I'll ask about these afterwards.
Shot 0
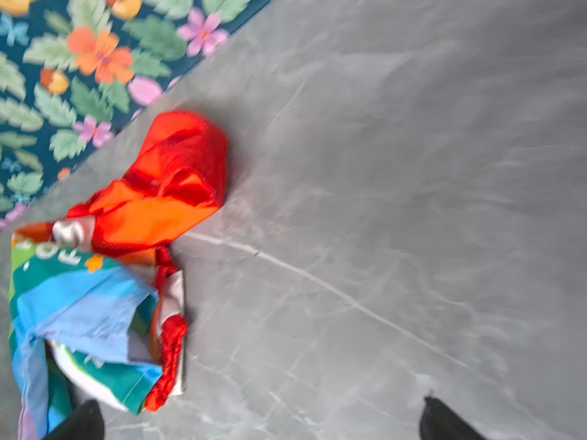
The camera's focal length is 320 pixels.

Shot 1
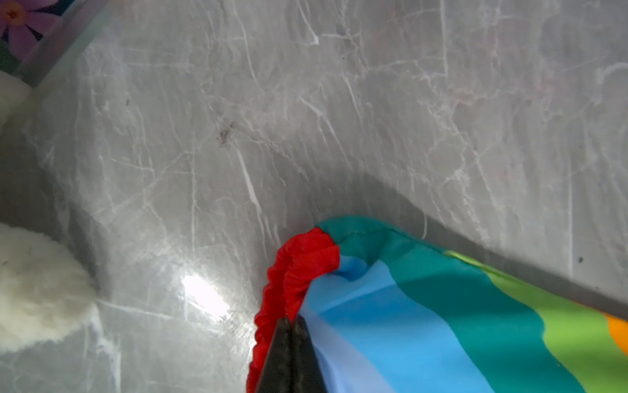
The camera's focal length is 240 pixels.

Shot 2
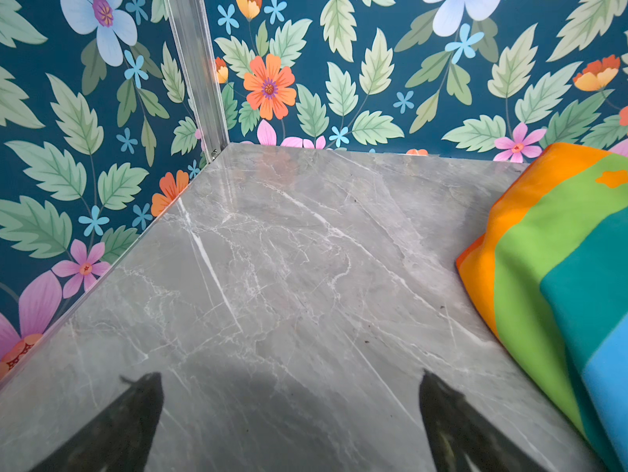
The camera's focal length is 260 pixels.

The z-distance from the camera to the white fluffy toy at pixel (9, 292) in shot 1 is 8.6cm.
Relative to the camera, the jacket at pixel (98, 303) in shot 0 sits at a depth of 29.1cm.
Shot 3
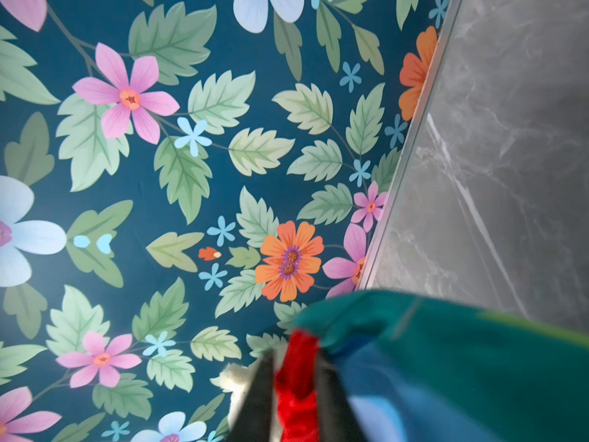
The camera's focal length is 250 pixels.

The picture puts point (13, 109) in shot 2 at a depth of 19.8cm.
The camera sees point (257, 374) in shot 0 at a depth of 26.2cm.
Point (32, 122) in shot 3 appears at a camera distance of 19.7cm.
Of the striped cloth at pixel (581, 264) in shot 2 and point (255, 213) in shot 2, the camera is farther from point (255, 213) in shot 2.
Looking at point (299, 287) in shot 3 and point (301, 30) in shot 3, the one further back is point (299, 287) in shot 3.
